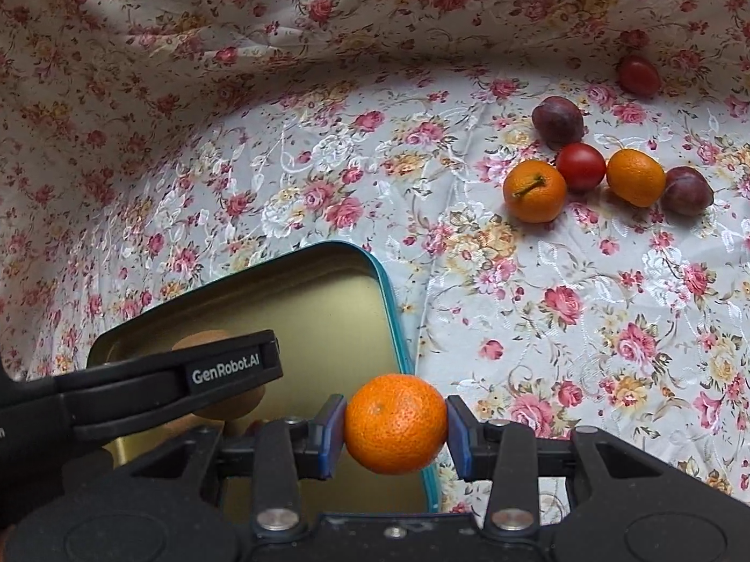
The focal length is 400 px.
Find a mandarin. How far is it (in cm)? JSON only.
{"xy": [395, 422], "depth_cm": 11.6}
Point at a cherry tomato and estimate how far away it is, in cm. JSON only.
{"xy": [581, 166], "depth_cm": 24.0}
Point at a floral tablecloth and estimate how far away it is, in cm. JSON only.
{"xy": [629, 342], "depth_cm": 23.1}
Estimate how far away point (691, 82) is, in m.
0.239
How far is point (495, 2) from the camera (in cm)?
24.9
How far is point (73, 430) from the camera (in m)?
0.074
